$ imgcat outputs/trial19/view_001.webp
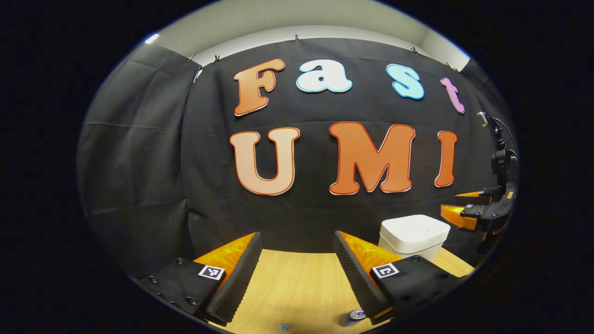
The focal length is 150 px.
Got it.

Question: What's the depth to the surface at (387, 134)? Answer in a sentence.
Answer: It's 465 millimetres away.

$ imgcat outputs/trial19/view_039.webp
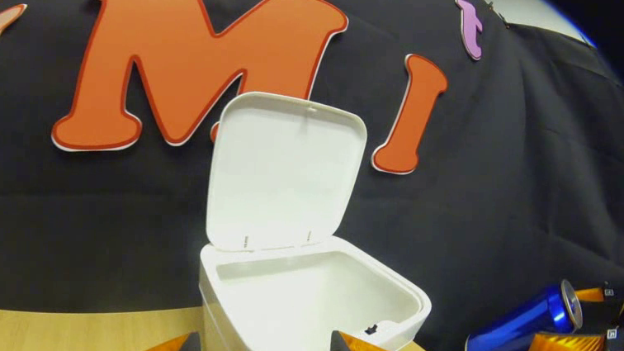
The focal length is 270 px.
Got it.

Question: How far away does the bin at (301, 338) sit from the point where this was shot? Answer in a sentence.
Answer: Its depth is about 349 millimetres.

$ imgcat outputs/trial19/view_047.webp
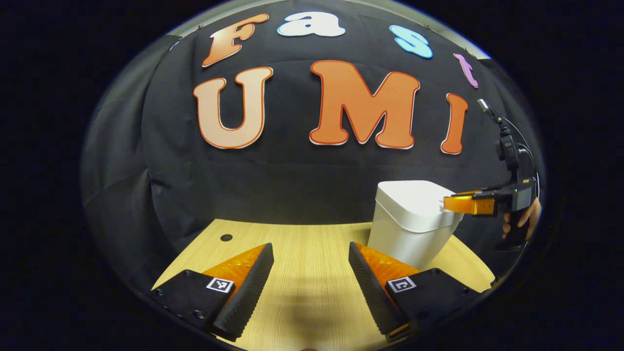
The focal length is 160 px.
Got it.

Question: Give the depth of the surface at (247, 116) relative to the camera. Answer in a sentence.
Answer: The camera is 389 millimetres from the surface at (247, 116).

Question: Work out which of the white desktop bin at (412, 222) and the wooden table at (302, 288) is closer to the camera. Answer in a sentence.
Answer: It's the white desktop bin.

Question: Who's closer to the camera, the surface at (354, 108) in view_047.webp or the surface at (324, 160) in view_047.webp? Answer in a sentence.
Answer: It's the surface at (354, 108) in view_047.webp.

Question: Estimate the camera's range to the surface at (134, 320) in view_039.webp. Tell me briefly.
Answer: Around 328 millimetres.

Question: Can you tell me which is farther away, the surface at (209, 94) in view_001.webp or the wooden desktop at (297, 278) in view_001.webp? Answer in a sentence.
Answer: The surface at (209, 94) in view_001.webp is more distant.

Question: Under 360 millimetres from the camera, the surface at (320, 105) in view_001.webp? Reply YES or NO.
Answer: NO

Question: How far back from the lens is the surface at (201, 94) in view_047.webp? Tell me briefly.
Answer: Roughly 335 millimetres.

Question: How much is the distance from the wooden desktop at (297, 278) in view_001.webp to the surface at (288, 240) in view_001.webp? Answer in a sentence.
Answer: It's about 196 millimetres.

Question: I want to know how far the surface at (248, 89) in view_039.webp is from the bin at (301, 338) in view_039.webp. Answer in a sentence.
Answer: They're about 431 millimetres apart.

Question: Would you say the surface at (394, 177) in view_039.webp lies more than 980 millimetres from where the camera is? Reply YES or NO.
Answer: NO

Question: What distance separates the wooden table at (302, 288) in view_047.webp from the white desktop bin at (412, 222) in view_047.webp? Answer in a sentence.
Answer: The distance is about 335 millimetres.

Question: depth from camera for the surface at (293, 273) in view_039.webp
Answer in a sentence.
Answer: It's roughly 326 millimetres from the lens.

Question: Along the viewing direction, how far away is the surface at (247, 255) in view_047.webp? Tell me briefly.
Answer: Roughly 109 millimetres from the viewpoint.

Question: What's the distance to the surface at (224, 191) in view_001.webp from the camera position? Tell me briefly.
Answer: Depth: 602 millimetres.

